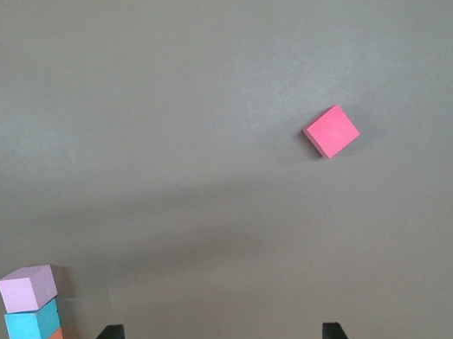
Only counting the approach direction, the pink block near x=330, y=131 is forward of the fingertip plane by 14.4 inches.
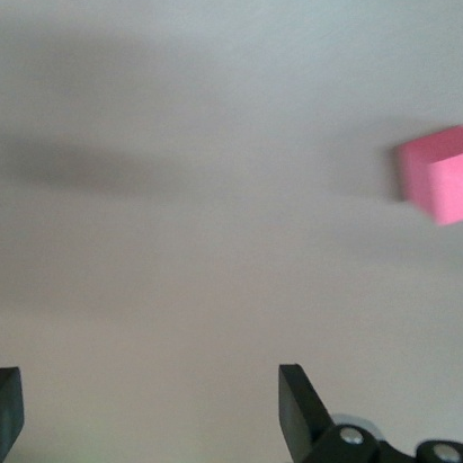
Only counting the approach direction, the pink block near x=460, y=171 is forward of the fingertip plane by 7.4 inches.
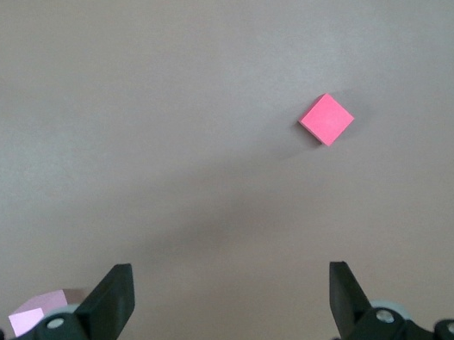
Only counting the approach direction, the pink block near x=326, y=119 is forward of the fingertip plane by 14.0 inches.
